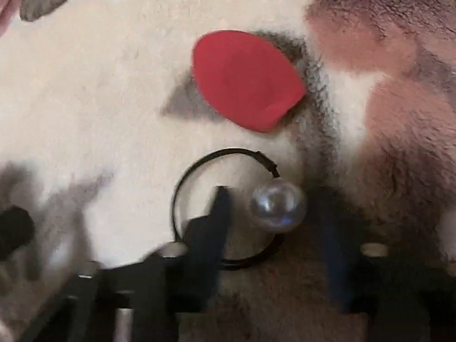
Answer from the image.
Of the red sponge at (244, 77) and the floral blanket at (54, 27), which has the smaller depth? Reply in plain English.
Between the red sponge at (244, 77) and the floral blanket at (54, 27), the one that comes first in depth is the red sponge.

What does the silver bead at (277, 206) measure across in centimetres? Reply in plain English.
The true width of the silver bead at (277, 206) is 2.3 centimetres.

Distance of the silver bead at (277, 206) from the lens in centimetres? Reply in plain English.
The distance between the lens and the silver bead at (277, 206) is 10.5 centimetres.

